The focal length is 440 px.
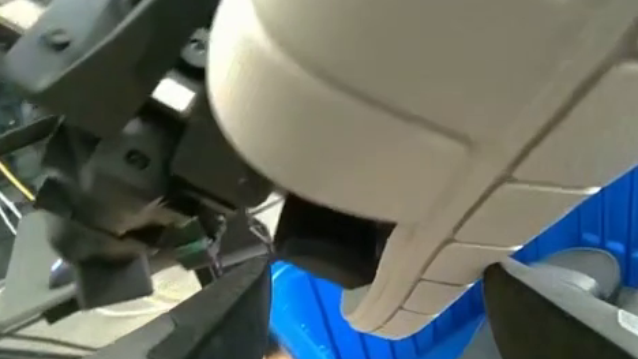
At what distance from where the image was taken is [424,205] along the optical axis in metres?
0.087

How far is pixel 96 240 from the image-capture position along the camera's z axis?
0.201 meters

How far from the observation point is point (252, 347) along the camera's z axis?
8.9cm

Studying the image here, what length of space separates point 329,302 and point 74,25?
1.175ft

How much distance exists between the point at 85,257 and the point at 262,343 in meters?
0.155

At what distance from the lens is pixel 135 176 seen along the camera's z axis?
158 mm

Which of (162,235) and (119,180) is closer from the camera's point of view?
(119,180)

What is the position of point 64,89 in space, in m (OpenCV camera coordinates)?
(-0.072, -0.025, 0.129)

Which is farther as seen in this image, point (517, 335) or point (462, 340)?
point (462, 340)

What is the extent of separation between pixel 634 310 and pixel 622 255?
166 millimetres

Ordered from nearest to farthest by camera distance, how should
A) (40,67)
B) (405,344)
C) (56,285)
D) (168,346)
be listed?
(168,346) < (40,67) < (405,344) < (56,285)

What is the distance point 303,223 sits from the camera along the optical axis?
134mm

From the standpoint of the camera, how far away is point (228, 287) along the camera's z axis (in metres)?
0.087

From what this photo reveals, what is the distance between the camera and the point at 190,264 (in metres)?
0.227

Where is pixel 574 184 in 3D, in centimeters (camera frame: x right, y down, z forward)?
(4.7, 0.1, 7.9)

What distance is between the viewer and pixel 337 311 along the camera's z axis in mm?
443

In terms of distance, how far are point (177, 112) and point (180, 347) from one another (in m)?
0.101

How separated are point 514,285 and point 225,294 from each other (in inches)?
2.31

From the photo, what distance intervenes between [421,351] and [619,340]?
493mm

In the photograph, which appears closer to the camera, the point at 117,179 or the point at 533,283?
the point at 533,283

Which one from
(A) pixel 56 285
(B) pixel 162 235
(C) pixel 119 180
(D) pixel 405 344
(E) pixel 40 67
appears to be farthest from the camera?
(A) pixel 56 285

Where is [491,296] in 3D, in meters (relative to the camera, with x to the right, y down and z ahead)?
(0.040, 0.027, 0.101)

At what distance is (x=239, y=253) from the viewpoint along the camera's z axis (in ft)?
1.822
